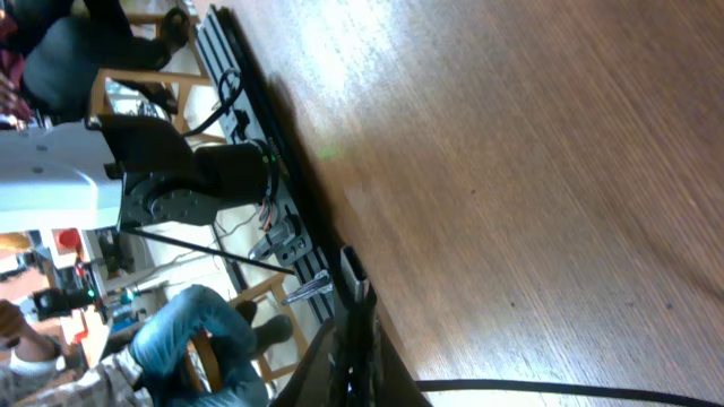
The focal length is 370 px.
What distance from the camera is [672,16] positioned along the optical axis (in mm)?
169

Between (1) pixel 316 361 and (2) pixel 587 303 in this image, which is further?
(2) pixel 587 303

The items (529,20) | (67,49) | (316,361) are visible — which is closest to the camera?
(316,361)

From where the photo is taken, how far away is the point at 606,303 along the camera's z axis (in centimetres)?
21.0

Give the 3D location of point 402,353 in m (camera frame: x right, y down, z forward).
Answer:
(0.039, 0.137, 0.332)

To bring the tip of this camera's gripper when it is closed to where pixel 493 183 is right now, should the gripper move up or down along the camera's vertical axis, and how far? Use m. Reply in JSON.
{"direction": "up", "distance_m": 0.047}

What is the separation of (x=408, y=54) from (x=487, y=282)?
174mm

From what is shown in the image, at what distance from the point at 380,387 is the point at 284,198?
315 mm

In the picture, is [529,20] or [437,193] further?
[437,193]

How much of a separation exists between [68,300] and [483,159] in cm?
127.1

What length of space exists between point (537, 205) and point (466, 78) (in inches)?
3.71

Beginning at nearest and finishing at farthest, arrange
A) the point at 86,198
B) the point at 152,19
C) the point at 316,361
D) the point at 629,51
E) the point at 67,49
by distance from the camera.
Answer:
the point at 316,361
the point at 629,51
the point at 86,198
the point at 67,49
the point at 152,19

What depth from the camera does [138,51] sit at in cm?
137.0

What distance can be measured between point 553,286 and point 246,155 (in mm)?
278

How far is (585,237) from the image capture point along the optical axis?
8.32 inches

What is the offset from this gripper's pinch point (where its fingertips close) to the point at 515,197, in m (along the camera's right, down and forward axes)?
(0.101, -0.038, 0.140)

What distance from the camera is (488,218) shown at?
251mm

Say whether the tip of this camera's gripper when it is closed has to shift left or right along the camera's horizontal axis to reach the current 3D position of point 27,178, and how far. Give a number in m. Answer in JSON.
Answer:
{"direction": "left", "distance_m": 0.207}

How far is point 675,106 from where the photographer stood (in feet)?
0.57

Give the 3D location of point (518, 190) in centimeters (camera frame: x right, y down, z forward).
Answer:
(10.2, -0.8, 23.3)

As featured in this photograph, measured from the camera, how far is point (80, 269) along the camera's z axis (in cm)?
114.1

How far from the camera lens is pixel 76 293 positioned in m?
1.09

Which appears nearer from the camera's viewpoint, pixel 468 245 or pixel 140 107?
pixel 468 245

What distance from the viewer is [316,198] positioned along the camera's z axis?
37.7 cm

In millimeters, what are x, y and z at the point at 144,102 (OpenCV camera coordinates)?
(-956, -447, 1623)

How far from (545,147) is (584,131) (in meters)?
0.02

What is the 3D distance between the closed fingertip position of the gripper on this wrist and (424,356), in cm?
24.6
